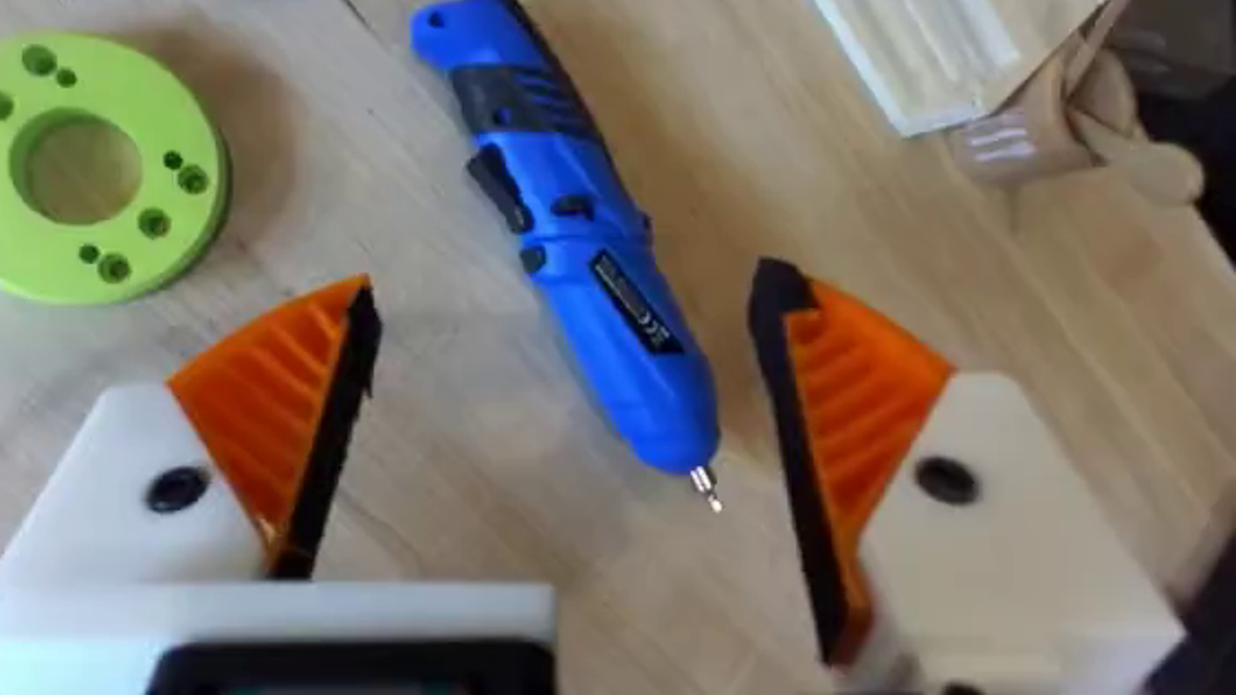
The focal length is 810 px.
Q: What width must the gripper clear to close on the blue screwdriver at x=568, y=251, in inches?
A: The blue screwdriver at x=568, y=251: about 2.0 in.
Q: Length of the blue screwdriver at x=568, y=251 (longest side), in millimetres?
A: 203 mm or so.
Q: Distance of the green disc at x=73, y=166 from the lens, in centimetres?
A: It's about 27.2 cm away.
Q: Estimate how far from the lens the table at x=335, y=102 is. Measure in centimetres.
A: 30.9 cm from the camera.
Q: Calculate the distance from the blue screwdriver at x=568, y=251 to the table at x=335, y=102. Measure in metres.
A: Approximately 0.107 m.
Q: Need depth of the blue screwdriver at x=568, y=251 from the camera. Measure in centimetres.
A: Approximately 30.0 cm.
